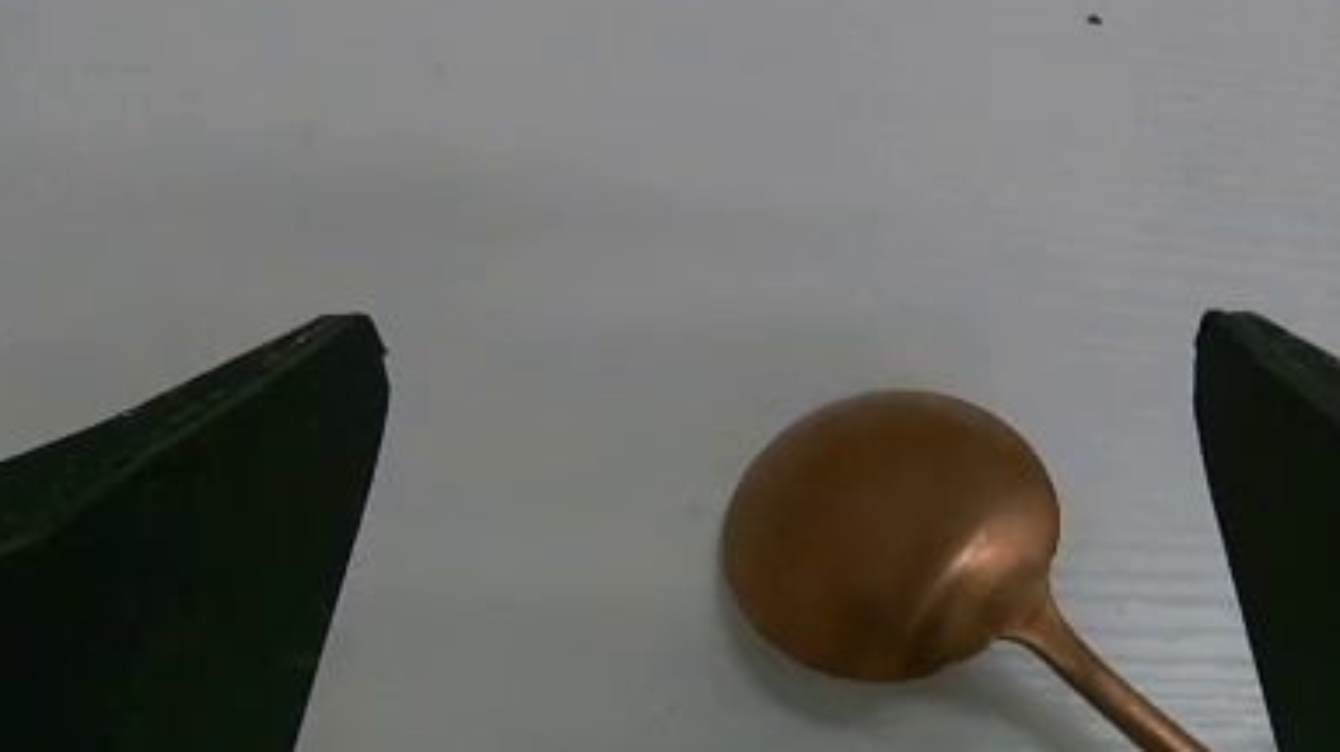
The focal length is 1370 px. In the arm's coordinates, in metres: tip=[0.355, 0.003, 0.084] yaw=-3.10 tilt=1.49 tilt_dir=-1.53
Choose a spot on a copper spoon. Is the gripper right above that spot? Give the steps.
Copper spoon: at (897, 522)
Spot straight below the gripper: (770, 546)
Error right in the image ≈ 0.018 m
Error up in the image ≈ 0.002 m
Image right, in the arm's axes = (cos(yaw), sin(yaw)) = (cos(-3.10), sin(-3.10)) = (-0.999, -0.042)
Image up, in the arm's axes = (-sin(yaw), cos(yaw)) = (0.042, -0.999)
Move = error right * image right + error up * image up = 0.018 * (-0.999, -0.042) + 0.002 * (0.042, -0.999) = (-0.018, -0.003) m
Goal = tip + move = (0.355, 0.003) + (-0.018, -0.003) = (0.337, 0.000) m
Length of the move = sqrt((-0.018)^2 + (-0.003)^2) = 0.018 m
Lined up (within 0.02 m)? 0.018 < 0.02, so yes
